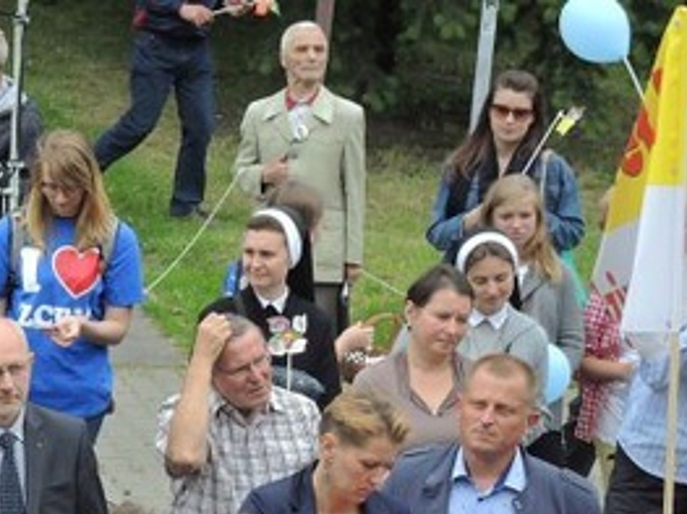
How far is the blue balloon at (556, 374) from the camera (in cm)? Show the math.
Edges: (554, 344), (549, 405)
Real size ~ 23.6 cm
Size in pixels = sqrt((554 - 549)**2 + (405 - 344)**2) = 61 px
Focal length ~ 4950 px
Distance = focal length * real size / size in pixels = 4950 * 23.6 / 61 = 1915.1 cm
